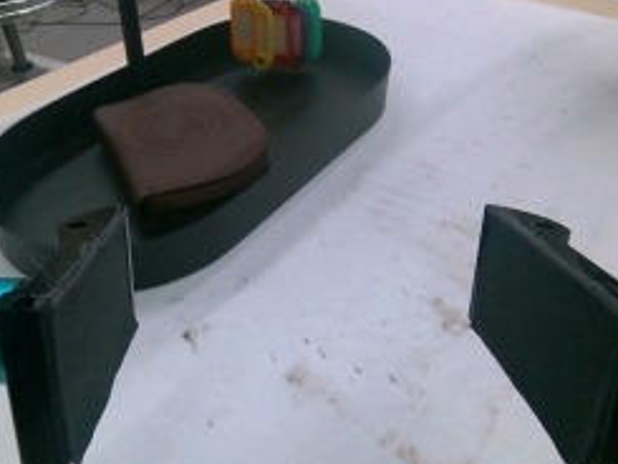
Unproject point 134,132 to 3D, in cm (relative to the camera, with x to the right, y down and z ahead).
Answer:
(-10.0, -5.7, 30.5)

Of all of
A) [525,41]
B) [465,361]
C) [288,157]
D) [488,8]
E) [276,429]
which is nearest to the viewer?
[276,429]

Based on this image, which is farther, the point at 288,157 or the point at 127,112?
the point at 127,112

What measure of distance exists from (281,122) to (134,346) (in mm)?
194

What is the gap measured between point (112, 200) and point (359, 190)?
0.465ft

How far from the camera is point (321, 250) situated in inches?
11.06

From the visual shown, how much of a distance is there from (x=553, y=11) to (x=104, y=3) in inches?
83.00

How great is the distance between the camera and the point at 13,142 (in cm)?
30.3

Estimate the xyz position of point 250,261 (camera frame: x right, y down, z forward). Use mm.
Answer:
(-30, 15, 274)

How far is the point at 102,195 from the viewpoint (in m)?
0.31

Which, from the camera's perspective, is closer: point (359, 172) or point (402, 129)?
point (359, 172)

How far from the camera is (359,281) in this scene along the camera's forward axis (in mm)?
267

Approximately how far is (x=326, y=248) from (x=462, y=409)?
0.336 feet

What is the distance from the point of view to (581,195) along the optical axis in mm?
322

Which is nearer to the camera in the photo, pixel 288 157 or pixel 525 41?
pixel 288 157

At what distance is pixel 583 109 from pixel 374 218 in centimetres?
19.3

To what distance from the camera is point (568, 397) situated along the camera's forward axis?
0.08 metres

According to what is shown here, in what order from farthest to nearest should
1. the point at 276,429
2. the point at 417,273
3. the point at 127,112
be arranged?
the point at 127,112 > the point at 417,273 > the point at 276,429

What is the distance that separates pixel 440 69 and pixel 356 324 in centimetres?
26.4

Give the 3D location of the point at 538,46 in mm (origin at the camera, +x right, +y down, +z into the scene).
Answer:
(187, -153, 471)

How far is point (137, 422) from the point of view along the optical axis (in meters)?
0.21

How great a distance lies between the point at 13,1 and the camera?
0.94 m

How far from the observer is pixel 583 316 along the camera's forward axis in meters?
0.08
